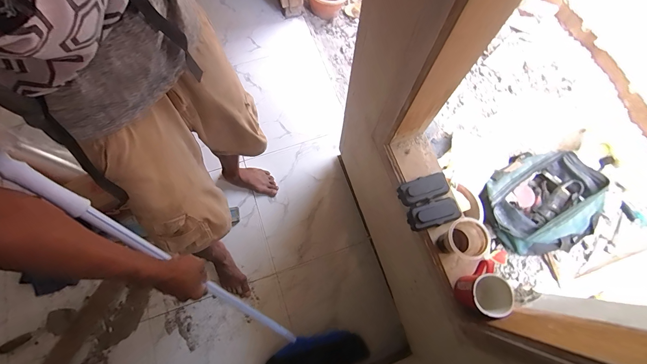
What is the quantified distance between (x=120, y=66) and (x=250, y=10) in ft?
4.179

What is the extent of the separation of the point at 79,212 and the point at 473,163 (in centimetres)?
132.4

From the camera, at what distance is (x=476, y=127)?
1363mm

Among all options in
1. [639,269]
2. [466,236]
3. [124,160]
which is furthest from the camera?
[639,269]

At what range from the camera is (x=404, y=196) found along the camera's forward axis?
59.5cm

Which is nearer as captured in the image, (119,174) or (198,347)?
(119,174)

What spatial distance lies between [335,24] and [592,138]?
1304mm

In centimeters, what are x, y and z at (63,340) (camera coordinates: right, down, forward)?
(-93.4, 56.7, 102.5)

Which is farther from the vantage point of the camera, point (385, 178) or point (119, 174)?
point (385, 178)

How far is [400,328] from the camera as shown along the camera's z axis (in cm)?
101.7

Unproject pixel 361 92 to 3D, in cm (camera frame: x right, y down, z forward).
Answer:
(9.3, -21.5, 69.1)

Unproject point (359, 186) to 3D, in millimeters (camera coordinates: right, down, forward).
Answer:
(125, 15, 1006)

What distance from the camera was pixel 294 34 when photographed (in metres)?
1.441

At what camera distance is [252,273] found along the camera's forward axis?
1.101m

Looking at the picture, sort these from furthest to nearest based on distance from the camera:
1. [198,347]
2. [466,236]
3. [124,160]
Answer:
[198,347]
[466,236]
[124,160]

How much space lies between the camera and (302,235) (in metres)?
1.159

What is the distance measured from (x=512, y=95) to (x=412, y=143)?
1.108m

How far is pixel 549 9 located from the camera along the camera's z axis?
4.859 ft

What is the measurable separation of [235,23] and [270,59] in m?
0.271

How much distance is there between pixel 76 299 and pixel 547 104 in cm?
220.0

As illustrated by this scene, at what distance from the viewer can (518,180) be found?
3.855 ft

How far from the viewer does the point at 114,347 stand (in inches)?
40.16

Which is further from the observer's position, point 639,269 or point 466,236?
point 639,269
